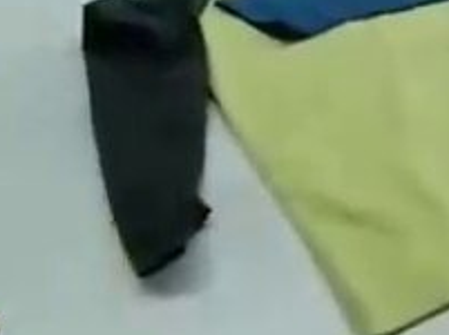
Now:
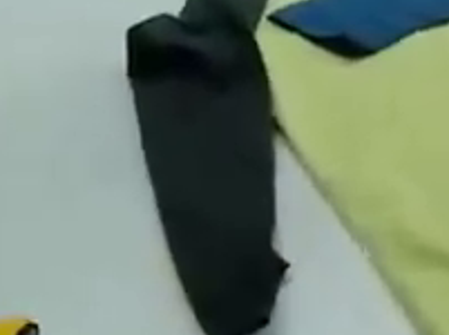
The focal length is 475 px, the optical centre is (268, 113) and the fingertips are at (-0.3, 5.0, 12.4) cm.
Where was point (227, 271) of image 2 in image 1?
[155, 218]
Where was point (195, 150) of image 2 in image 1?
[137, 115]
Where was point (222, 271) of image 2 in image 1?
[151, 218]
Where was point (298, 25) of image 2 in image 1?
[240, 11]
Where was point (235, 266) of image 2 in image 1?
[163, 213]
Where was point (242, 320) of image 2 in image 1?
[162, 253]
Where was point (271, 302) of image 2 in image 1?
[189, 236]
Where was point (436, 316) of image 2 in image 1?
[344, 264]
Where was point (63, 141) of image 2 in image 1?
[19, 106]
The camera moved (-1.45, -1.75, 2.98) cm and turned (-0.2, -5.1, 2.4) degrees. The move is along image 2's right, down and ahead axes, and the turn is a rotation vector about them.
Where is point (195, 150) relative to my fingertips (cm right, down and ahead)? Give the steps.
Same point in image 1: (137, 115)
Lens distortion: small
Corrected for the turn = (137, 115) rotated by (0.2, 5.1, -2.4) degrees = (182, 118)
Disparity in y = 118 - 150 = -32 px
Pixels from centre = 118 - 113 = 5 px
Depth = (focal length · move down - pixels from centre · move ahead) / disparity = (475 · (-1.75) - 5 · 2.98) / (-32) = (-831.25 - 14.9) / (-32) = -846.15 / (-32) = 26.4 cm
Right of the camera = (x - centre x) · depth / focal length = (195 - 268) · 26.4 / 475 = -4.1 cm
Down from the camera = (y - centre y) · depth / focal length = (150 - 113) · 26.4 / 475 = 2.1 cm
From the fingertips = (right, down, depth) - fingertips = (-4.1, 2.1, 26.4) - (-0.3, 5.0, 12.4) = (-3.8, -2.9, 14.0) cm
Between the fingers? no
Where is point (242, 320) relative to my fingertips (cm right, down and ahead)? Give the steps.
Same point in image 1: (162, 253)
Lens distortion: too large to triangulate
Estimated depth ≈ 17.7 cm
Right of the camera ≈ -1.0 cm
Down from the camera ≈ 8.3 cm
From the fingertips = (right, down, depth) - fingertips = (-1.0, 8.3, 17.7) - (-0.3, 5.0, 12.4) = (-0.7, 3.3, 5.3) cm
Between the fingers? no
